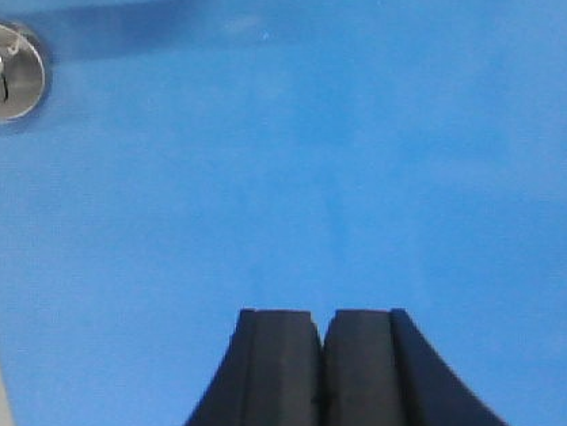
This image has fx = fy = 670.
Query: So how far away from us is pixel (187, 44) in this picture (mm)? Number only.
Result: 379
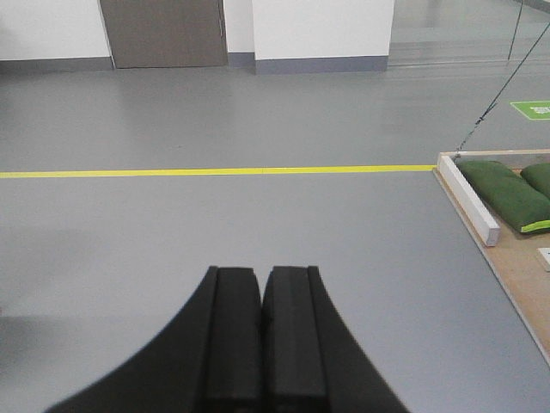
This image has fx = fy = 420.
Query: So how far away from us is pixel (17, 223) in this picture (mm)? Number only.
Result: 1703
